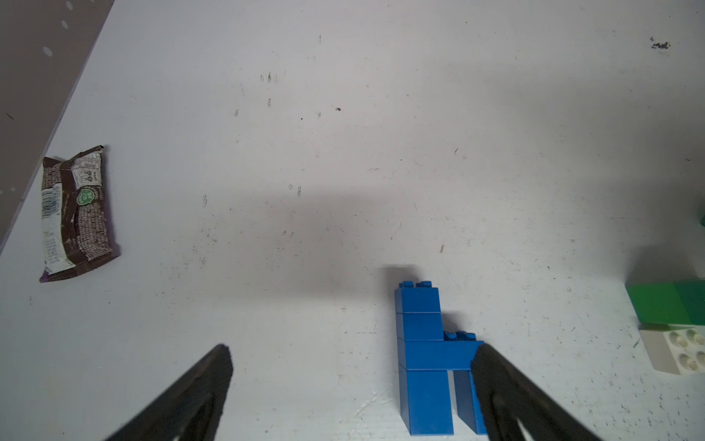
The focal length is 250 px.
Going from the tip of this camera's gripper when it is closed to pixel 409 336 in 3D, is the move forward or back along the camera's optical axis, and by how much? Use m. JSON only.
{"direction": "forward", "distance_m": 0.100}

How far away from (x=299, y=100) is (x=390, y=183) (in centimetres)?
14.8

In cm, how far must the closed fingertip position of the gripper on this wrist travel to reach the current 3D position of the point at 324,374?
14.4

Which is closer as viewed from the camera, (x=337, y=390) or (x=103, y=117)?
(x=337, y=390)

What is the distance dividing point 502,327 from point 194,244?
30.3cm

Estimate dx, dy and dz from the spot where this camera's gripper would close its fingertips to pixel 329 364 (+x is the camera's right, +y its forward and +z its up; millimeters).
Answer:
(-19, 121, -71)

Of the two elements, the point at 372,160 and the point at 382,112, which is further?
the point at 382,112

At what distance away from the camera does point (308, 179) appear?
0.888 ft

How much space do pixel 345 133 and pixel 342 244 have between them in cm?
12.3

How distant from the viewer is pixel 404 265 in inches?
9.61

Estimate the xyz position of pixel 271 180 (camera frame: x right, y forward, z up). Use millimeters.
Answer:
(-86, 269, 35)

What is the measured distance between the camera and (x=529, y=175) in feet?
0.91

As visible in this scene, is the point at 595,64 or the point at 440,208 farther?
the point at 595,64

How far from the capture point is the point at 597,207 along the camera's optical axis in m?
0.27

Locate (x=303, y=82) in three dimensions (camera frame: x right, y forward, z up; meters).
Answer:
(-0.059, 0.313, 0.157)

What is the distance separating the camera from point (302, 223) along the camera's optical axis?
0.26m

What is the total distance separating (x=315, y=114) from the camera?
0.30 metres

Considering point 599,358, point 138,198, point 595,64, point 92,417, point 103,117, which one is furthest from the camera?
point 595,64

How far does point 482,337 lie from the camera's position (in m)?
0.23

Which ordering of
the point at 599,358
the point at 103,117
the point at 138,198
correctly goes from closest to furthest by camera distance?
the point at 599,358 → the point at 138,198 → the point at 103,117

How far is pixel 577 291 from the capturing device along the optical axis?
24.0 centimetres

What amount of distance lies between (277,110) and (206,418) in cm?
28.6

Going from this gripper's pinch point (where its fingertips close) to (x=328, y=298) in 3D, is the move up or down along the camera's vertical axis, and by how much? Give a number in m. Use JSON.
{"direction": "down", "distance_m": 0.023}

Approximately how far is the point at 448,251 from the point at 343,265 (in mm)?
106

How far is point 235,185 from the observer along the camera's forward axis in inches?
10.50

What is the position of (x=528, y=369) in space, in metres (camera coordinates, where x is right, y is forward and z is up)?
(0.157, 0.219, -0.127)

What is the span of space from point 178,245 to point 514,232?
0.34 meters
